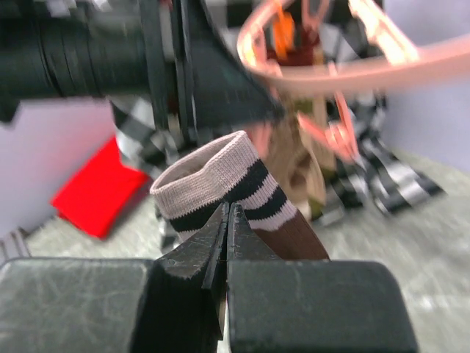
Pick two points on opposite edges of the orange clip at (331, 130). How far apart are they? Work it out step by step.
Physical size ≈ 2.9 cm
Endpoints: (312, 137), (352, 124)
Size in pixels = √((352 − 312)² + (137 − 124)²) = 42 px
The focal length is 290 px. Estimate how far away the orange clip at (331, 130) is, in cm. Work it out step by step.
Distance = focal length × physical size / size in pixels = 290 × 2.9 / 42 = 20.0 cm
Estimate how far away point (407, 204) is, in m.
0.51
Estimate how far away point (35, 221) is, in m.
0.76
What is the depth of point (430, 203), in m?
0.51
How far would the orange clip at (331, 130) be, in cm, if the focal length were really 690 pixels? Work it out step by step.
Distance = focal length × physical size / size in pixels = 690 × 2.9 / 42 = 47.6 cm
